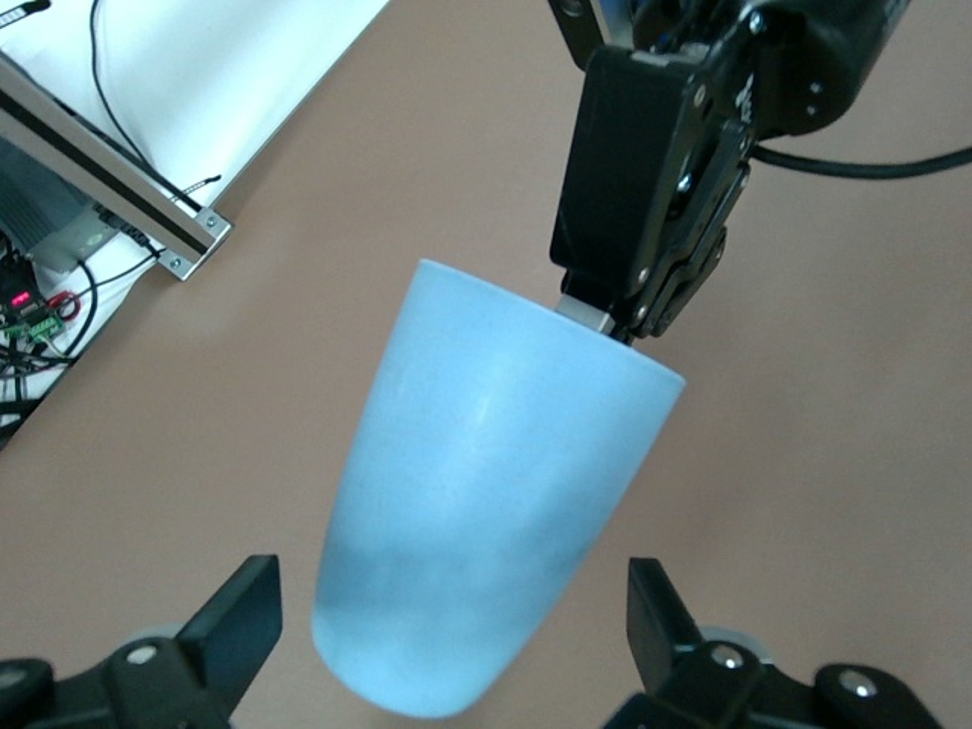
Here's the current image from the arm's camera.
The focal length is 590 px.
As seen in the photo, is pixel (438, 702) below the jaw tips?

Yes

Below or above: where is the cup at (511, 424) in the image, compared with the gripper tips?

Above

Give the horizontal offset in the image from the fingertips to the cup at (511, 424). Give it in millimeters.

Right 16 millimeters

